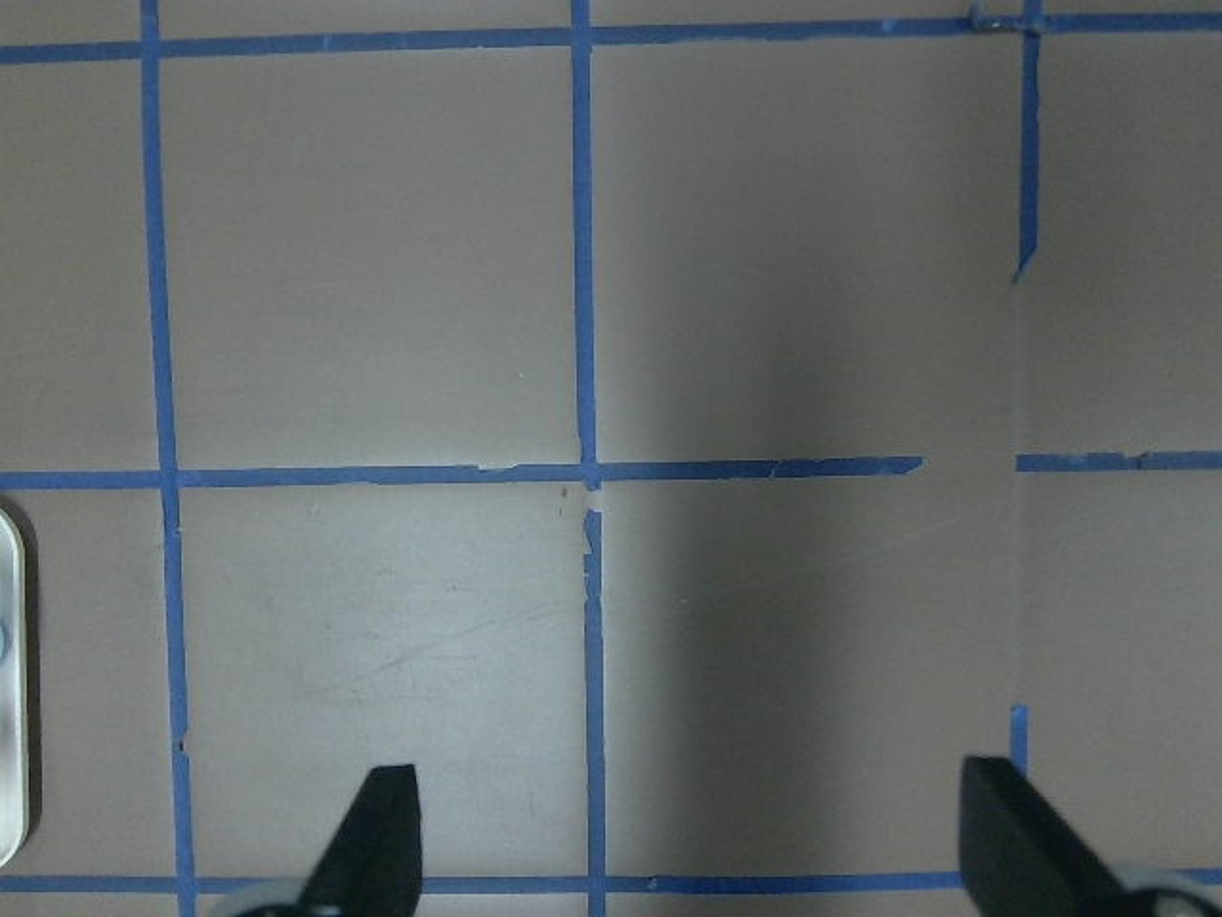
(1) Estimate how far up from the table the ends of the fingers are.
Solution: 33.9 cm
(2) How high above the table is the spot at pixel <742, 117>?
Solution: 0.0 cm
